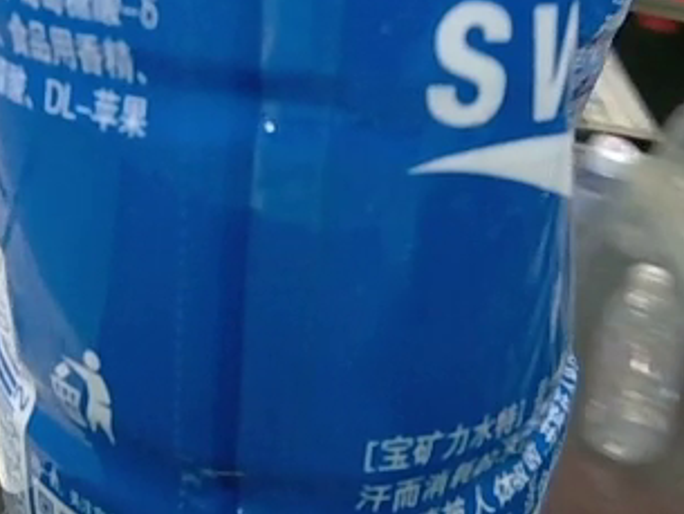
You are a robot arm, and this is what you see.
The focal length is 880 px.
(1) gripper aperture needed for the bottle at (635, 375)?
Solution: Roughly 2.9 inches
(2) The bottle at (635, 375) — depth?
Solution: Roughly 28.5 inches
